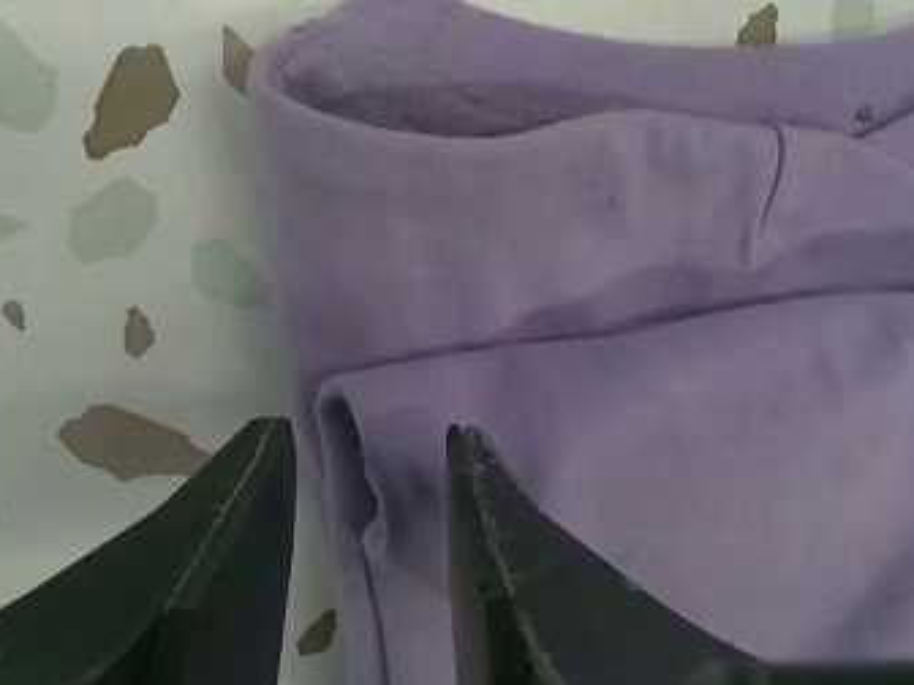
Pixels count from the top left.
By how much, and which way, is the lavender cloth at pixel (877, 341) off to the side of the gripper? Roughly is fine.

8 centimetres to the right

